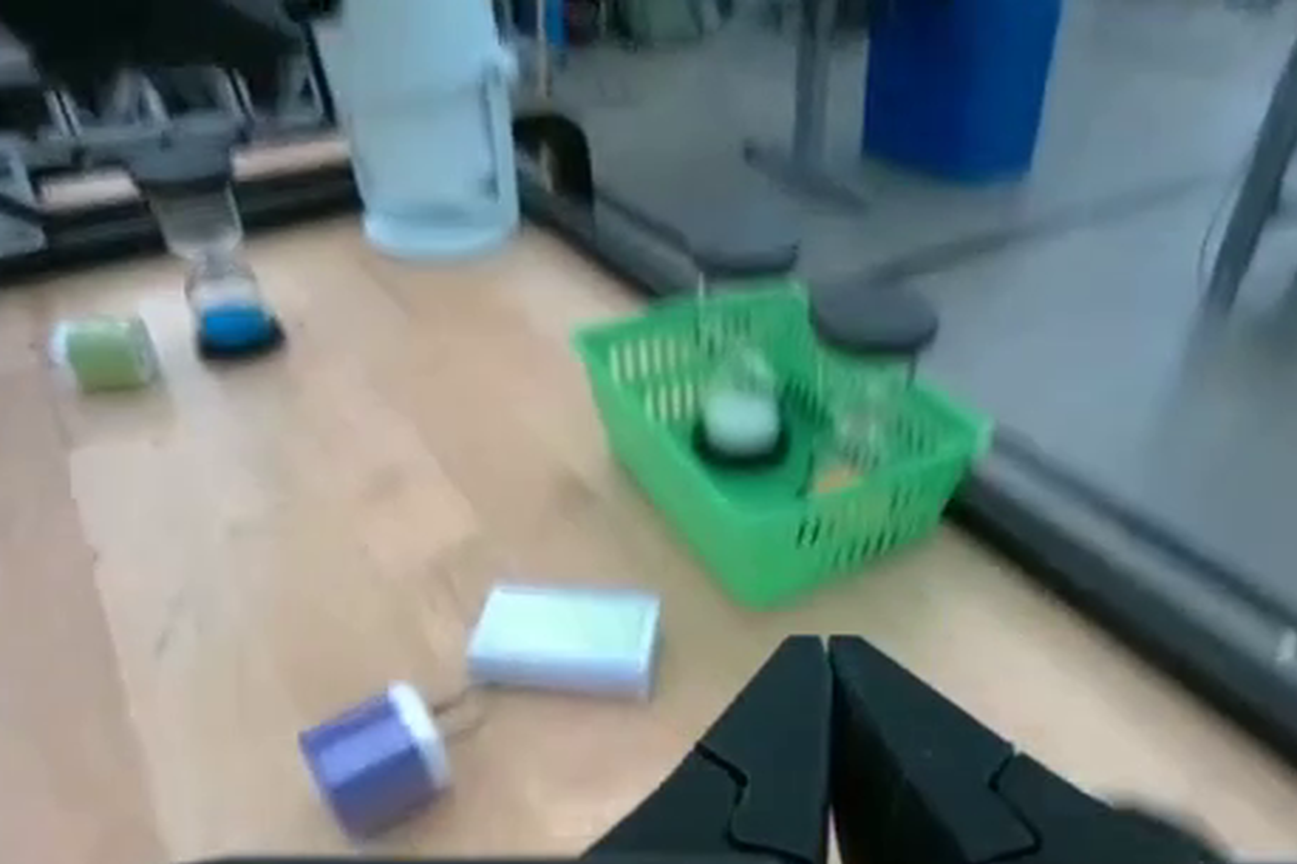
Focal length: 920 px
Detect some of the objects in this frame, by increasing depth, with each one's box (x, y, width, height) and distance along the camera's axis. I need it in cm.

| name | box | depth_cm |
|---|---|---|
| clear hourglass | [810, 283, 127, 210] | 31.4 |
| green plastic basket | [575, 283, 413, 323] | 31.6 |
| clear hourglass | [688, 215, 111, 252] | 41.1 |
| clear hourglass | [127, 142, 156, 218] | 43.6 |
| white bottle | [314, 0, 204, 261] | 53.1 |
| blue trash bin | [864, 0, 198, 184] | 273.6 |

